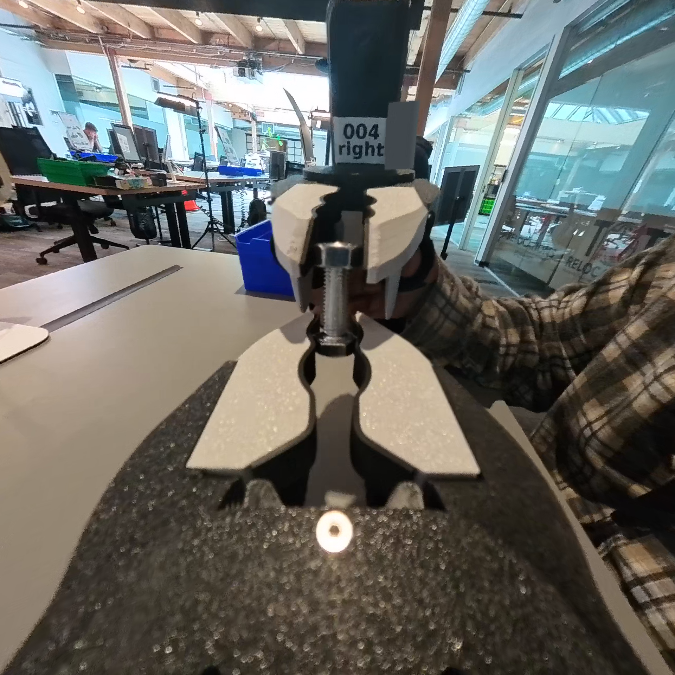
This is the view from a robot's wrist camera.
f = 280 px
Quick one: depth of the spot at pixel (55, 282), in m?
0.49 m
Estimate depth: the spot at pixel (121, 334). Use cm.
38 cm
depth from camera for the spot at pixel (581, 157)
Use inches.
104 in
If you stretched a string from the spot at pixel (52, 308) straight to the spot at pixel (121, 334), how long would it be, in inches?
6 in
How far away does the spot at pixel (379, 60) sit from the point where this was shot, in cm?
16 cm
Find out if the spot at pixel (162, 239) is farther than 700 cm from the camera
no
